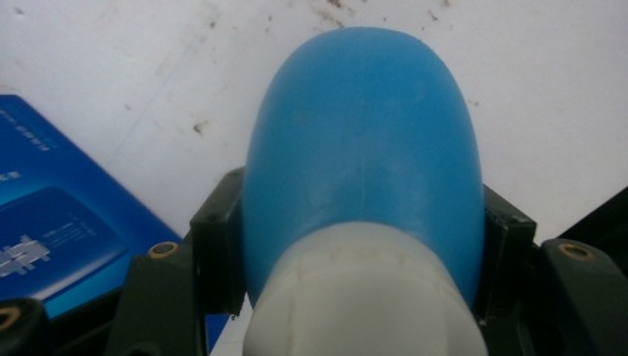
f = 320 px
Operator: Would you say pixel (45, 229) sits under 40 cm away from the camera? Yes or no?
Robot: Yes.
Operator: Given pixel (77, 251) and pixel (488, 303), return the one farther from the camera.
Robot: pixel (77, 251)
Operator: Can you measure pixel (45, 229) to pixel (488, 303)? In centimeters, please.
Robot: 24
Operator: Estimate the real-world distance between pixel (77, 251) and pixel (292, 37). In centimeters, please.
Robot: 20
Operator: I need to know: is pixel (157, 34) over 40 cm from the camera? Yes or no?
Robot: No.
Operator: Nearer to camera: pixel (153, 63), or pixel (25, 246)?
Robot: pixel (25, 246)
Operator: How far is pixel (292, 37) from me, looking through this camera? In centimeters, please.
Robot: 22
